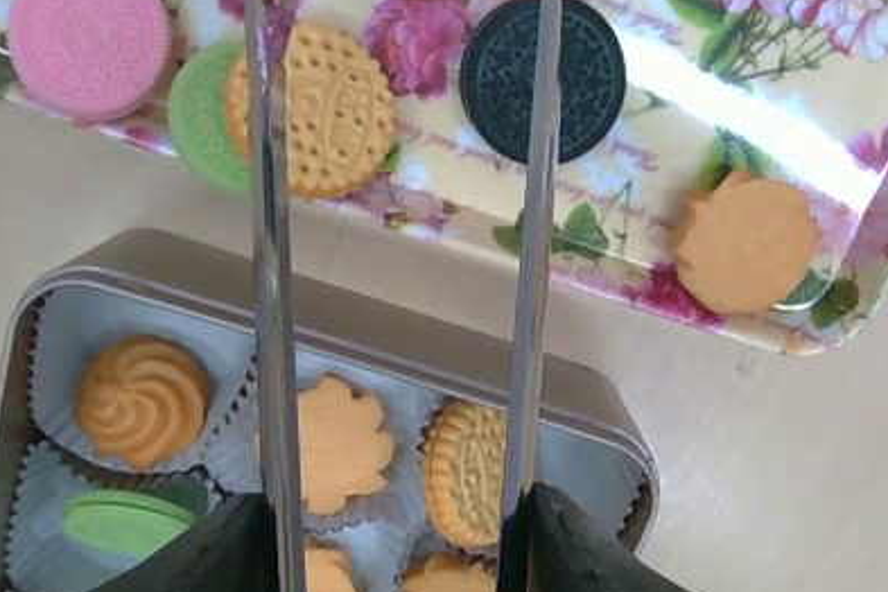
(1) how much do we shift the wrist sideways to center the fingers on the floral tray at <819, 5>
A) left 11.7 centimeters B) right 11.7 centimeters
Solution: B
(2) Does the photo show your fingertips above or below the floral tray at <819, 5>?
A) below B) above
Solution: A
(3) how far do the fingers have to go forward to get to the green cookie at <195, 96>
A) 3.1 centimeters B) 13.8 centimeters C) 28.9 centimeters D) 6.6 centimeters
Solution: B
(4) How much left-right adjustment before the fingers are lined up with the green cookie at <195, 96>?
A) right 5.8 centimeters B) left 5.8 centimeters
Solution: B
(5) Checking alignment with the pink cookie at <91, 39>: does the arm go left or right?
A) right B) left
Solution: B
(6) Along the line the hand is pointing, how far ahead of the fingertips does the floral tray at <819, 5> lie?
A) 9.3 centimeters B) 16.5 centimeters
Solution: B
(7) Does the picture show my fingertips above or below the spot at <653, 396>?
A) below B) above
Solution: A
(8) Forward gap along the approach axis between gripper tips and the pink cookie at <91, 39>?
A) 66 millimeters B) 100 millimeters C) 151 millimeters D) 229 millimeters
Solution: C
